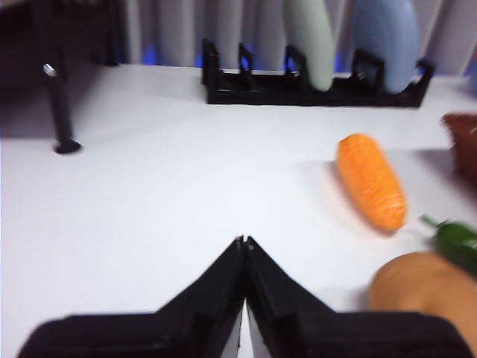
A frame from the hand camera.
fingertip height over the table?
0.108 m

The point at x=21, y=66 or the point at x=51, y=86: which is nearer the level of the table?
the point at x=51, y=86

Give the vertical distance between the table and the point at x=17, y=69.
0.095 m

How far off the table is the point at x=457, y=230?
0.033 m

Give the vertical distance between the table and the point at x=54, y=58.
0.105 m

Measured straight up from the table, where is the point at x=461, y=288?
0.062 m

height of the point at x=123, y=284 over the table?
0.000 m

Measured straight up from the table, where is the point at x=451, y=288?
0.061 m

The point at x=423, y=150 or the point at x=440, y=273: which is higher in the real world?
the point at x=440, y=273

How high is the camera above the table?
0.201 m

